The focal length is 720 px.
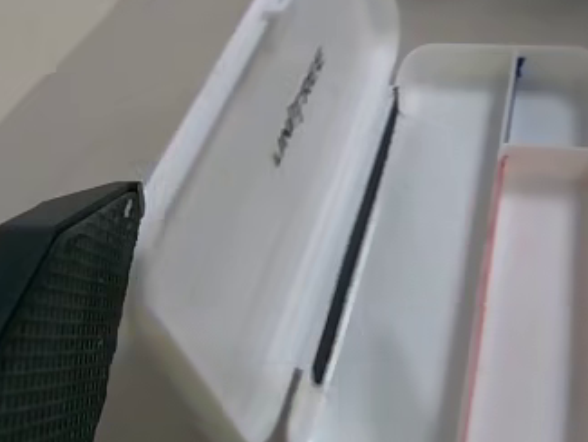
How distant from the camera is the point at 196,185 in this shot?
0.159 metres

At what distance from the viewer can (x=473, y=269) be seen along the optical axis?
23.7 centimetres

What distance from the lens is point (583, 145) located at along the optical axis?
262mm

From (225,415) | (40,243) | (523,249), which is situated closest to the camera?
(40,243)

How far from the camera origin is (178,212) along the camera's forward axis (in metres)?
0.150

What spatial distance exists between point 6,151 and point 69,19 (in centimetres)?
10.6

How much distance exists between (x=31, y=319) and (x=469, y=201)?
0.208m

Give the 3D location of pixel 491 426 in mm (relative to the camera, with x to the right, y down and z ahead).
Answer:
(54, 56, 197)

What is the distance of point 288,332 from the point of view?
0.704 ft

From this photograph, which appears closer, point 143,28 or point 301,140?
point 301,140

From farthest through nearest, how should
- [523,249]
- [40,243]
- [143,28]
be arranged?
1. [143,28]
2. [523,249]
3. [40,243]

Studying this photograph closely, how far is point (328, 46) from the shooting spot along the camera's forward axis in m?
0.235

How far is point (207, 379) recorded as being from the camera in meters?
0.168

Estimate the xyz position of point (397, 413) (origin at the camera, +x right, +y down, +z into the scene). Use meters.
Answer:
(0.030, 0.056, 0.210)

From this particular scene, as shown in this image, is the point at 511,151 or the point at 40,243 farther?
the point at 511,151

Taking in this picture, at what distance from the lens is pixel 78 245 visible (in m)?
0.081

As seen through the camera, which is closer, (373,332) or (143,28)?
(373,332)

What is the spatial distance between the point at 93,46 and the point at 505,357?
0.951 feet

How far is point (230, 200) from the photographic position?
17.7 centimetres

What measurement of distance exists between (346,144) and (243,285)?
91mm

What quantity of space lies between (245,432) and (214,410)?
1.5 cm

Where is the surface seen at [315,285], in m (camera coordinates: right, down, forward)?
(0.007, 0.020, 0.232)
